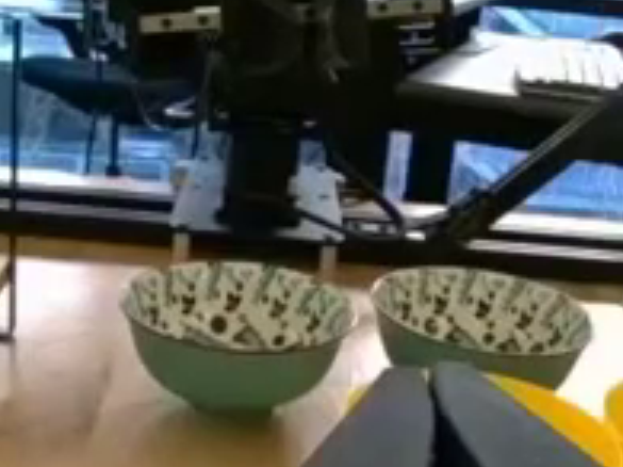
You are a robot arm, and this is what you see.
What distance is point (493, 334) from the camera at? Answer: About 57.9 centimeters from the camera.
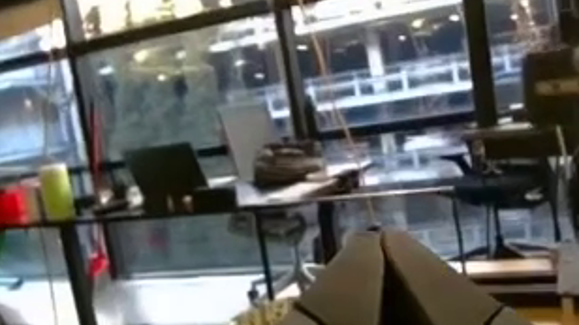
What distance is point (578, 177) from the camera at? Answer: About 63.3 centimeters from the camera.
